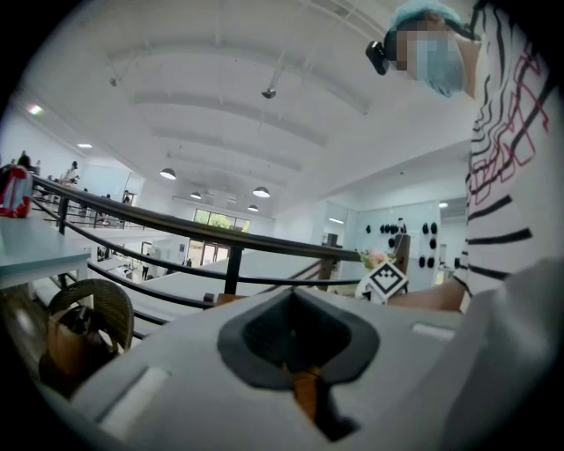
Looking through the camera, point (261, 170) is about 511.1 cm away.
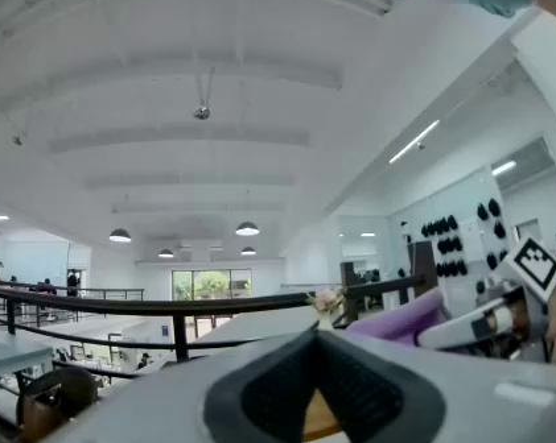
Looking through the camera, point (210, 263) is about 682.8 cm away.
